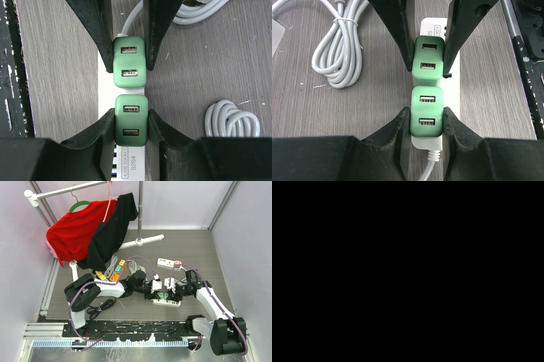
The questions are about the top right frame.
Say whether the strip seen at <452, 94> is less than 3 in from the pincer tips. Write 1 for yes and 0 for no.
1
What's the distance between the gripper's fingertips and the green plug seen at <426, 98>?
0.024 m
